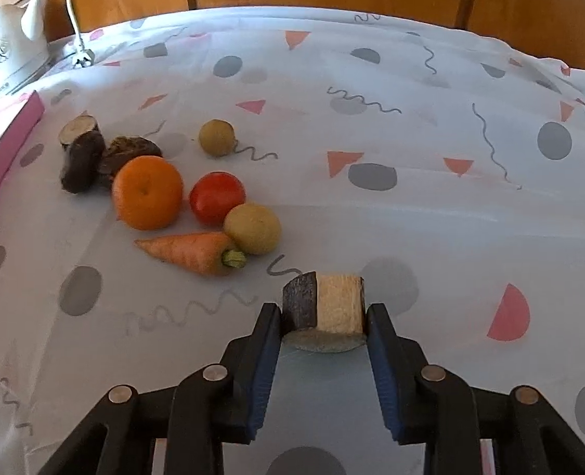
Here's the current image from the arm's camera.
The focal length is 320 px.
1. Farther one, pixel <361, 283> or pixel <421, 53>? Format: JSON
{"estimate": "pixel <421, 53>"}
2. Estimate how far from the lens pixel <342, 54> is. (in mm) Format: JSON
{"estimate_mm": 271}
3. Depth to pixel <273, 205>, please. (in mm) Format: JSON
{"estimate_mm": 181}
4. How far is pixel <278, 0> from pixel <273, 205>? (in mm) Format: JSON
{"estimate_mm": 346}
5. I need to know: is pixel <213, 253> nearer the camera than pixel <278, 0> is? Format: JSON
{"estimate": true}
